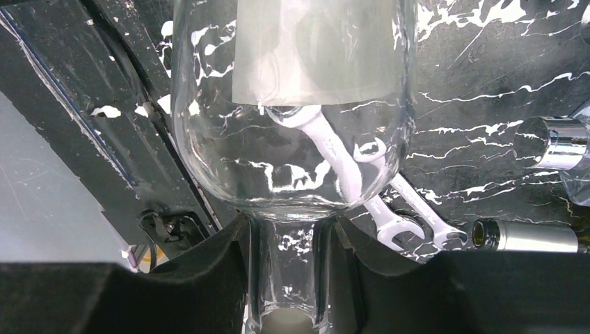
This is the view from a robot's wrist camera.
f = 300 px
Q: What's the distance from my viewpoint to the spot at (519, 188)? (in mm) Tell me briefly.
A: In camera coordinates, the spot at (519, 188) has a depth of 273 millimetres.
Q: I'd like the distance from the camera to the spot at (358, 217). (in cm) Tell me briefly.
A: The range from the camera to the spot at (358, 217) is 31.8 centimetres.
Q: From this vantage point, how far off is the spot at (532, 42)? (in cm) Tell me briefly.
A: The spot at (532, 42) is at a depth of 19.7 centimetres.
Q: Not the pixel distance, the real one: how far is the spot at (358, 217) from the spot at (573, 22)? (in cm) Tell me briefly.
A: Going straight from the spot at (358, 217) to the spot at (573, 22) covers 22.1 centimetres.
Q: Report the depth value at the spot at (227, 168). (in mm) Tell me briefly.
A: The spot at (227, 168) has a depth from the camera of 110 millimetres.
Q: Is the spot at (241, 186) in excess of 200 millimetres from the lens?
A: no
